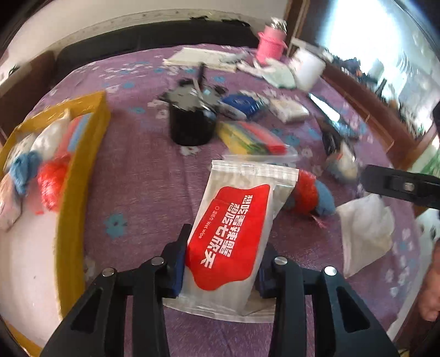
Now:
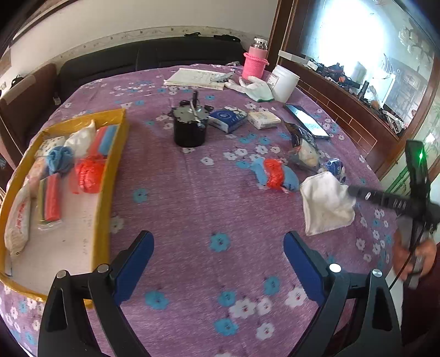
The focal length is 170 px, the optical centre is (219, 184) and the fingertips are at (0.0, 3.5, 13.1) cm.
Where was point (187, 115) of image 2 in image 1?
[188, 99]
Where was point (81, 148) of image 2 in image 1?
[49, 150]
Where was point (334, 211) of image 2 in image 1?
[372, 242]
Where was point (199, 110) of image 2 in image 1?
[206, 92]
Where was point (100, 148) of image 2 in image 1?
[69, 148]
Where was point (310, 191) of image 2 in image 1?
[352, 220]
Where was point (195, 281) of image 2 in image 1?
[200, 356]
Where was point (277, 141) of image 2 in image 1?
[307, 140]
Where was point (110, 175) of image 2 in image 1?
[76, 188]
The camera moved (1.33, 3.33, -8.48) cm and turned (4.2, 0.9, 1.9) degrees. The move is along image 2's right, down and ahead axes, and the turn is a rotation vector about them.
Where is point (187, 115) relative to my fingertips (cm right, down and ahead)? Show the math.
Match in image 1: (188, 99)
Lens distortion: too large to triangulate
Depth by eye ≈ 24.4 cm
Right of the camera ≈ -4.9 cm
Down from the camera ≈ -10.7 cm
From the fingertips = (right, down, depth) - fingertips = (-4.9, -10.7, 24.4) - (0.0, 3.5, 13.1) = (-4.9, -14.2, 11.3) cm
Would the fingertips close on that exact spot? no
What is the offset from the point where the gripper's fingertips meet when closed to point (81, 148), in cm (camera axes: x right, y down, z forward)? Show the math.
Match in image 1: (49, 150)
Lens distortion: too large to triangulate
Depth by eye ≈ 20.9 cm
Right of the camera ≈ -23.0 cm
Down from the camera ≈ -6.0 cm
From the fingertips = (right, down, depth) - fingertips = (-23.0, -6.0, 20.9) - (0.0, 3.5, 13.1) = (-23.0, -9.5, 7.8) cm
Would the fingertips close on that exact spot? no
